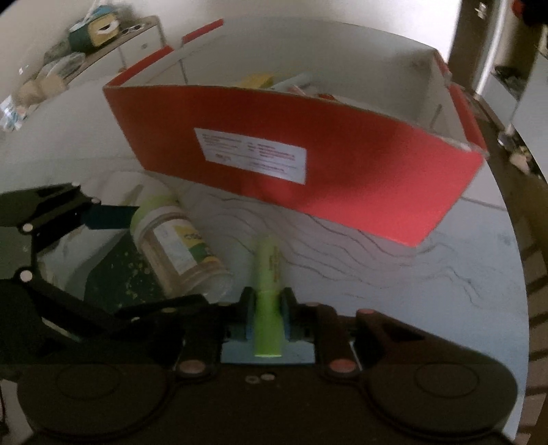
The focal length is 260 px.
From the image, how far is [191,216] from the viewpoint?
20.9 cm

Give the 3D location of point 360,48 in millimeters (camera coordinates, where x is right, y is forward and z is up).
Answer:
(105, 222, 212)

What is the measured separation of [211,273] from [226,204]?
0.085 metres

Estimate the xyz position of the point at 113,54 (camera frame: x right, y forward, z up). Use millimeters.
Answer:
(-559, 617, 641)

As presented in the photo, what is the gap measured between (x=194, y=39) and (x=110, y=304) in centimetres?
28.6

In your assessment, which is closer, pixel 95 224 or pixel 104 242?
pixel 95 224

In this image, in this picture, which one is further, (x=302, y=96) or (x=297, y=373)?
(x=302, y=96)

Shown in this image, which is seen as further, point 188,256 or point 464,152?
point 188,256

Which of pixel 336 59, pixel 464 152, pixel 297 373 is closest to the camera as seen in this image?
pixel 297 373

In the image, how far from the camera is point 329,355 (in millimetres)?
66

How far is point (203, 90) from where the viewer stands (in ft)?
0.407

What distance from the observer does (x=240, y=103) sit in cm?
12.5

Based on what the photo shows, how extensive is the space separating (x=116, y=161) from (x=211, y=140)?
173 mm

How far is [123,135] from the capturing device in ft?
0.943

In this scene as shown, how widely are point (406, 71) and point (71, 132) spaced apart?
516 mm

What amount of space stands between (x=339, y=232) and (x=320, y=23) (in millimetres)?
243

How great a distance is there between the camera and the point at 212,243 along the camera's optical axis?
0.194 m

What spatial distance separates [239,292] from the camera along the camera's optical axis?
17.3cm

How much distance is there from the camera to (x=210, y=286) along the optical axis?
0.477 ft

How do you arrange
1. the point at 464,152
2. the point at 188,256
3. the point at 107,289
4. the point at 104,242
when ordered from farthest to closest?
the point at 104,242 > the point at 107,289 > the point at 188,256 > the point at 464,152

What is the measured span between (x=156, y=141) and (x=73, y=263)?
0.140m

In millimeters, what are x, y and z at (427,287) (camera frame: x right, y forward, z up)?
(120, 163, -41)

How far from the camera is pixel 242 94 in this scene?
0.118 metres
